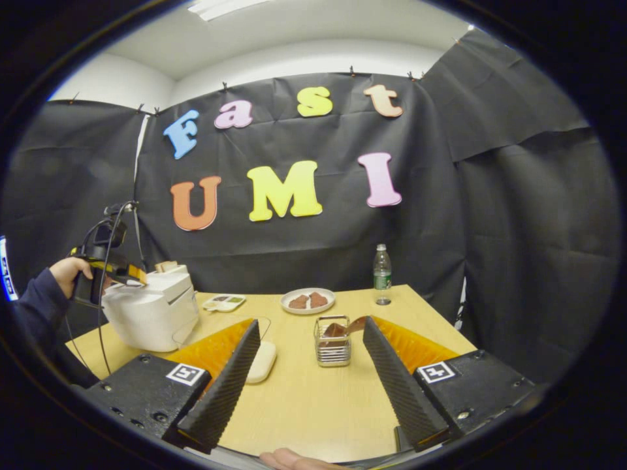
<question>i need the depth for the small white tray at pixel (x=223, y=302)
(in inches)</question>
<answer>29.7 in</answer>
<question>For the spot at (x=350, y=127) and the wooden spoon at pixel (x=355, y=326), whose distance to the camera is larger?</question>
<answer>the spot at (x=350, y=127)</answer>
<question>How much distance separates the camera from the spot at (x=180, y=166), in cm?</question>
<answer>94.3 cm</answer>
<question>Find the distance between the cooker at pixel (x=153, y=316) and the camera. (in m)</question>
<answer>0.331 m</answer>
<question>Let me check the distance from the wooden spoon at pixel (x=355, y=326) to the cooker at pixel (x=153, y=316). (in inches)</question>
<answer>17.1 in</answer>
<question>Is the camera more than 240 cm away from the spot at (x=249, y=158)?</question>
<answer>no</answer>
